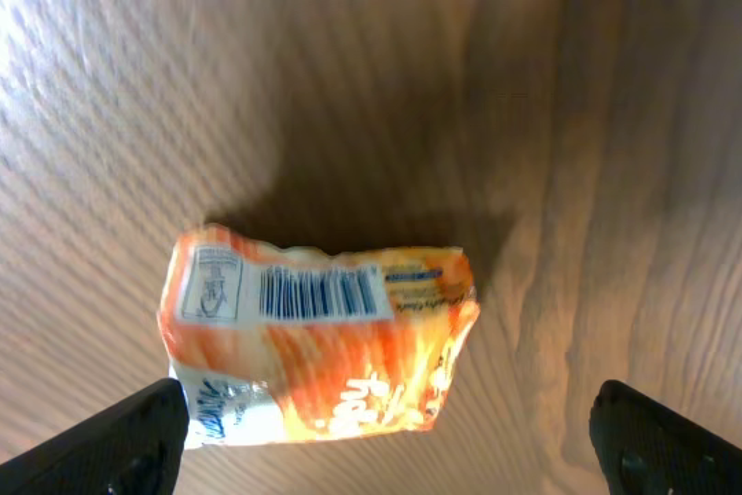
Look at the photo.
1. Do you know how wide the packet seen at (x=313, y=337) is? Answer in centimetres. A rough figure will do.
I'd put it at 4 cm.
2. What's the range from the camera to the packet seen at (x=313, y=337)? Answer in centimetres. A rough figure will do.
It's roughly 9 cm from the lens.
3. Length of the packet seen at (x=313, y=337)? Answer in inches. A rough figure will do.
I'd put the packet seen at (x=313, y=337) at 3 in.
